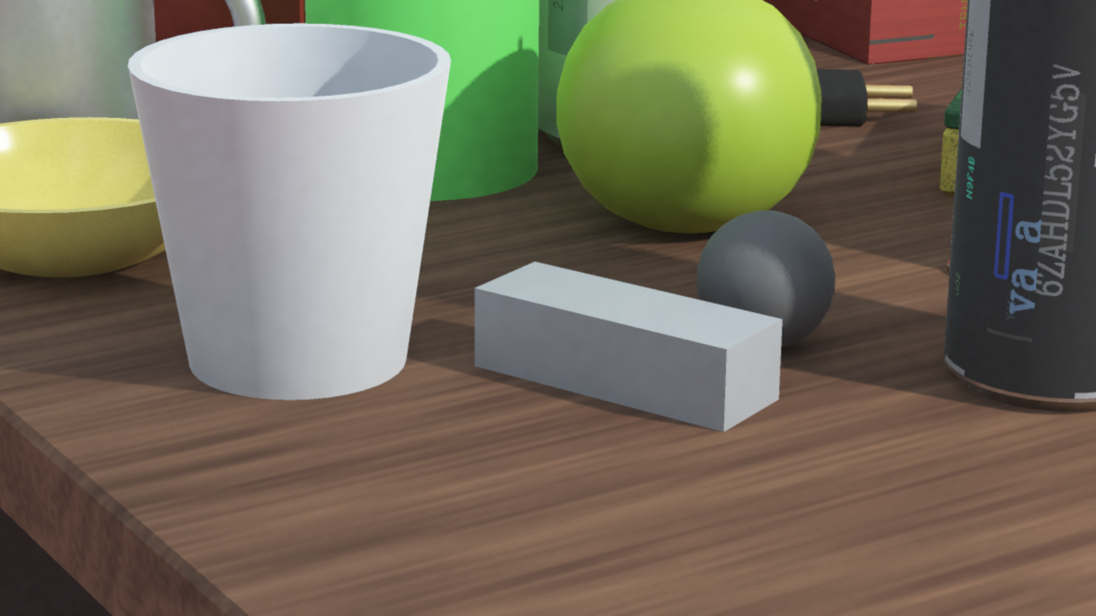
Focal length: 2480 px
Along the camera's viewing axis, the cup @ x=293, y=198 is 57.6 cm out.
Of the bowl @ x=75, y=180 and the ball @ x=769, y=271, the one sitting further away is the bowl.
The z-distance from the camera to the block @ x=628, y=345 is 59.4 cm.
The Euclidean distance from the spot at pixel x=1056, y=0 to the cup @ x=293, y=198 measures 18.1 cm.
